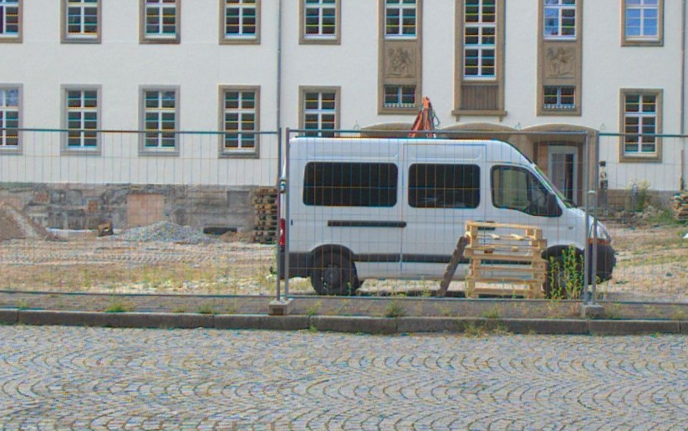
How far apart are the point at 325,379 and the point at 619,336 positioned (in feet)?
16.5

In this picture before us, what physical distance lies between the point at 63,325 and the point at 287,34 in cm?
3520

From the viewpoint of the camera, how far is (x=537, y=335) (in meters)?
14.5

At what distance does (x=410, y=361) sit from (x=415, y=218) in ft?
31.4

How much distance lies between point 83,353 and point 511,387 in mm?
3989

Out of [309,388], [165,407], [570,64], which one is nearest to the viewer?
[165,407]

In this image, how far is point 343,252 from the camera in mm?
21299

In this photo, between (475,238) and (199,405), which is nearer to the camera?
(199,405)

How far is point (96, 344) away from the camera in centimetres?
1262

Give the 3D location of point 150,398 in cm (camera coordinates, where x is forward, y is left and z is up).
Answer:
(953, 135, -122)

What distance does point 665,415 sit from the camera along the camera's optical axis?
8872mm

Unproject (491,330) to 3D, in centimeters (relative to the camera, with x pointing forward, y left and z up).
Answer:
(1484, -163, -121)

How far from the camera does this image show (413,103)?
49.3m

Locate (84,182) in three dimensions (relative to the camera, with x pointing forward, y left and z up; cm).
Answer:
(5061, 958, 118)

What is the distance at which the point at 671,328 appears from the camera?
14.7 m

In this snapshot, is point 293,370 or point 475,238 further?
point 475,238

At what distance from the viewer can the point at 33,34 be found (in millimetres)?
50633

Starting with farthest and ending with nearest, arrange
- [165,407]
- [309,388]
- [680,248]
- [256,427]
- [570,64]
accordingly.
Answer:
[570,64] → [680,248] → [309,388] → [165,407] → [256,427]

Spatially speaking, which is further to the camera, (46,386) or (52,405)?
(46,386)

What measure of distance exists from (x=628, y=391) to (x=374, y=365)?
2.19 meters

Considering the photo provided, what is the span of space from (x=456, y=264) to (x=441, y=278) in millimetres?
2965

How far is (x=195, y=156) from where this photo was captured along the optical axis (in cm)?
5017

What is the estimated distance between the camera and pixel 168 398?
9508mm
